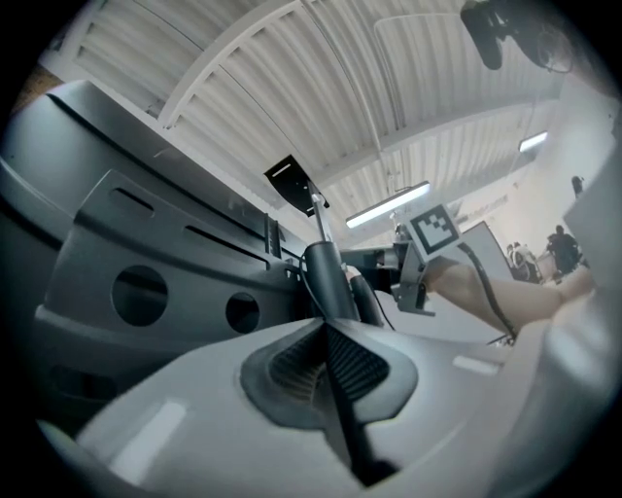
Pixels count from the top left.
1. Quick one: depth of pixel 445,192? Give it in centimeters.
201.7 centimeters
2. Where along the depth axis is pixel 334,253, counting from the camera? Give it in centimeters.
18.1 centimeters
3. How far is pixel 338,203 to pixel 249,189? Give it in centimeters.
116.9 centimeters
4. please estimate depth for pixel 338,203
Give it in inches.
77.8 inches
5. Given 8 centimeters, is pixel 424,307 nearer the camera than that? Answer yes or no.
no
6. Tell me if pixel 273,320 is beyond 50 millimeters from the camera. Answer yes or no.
yes
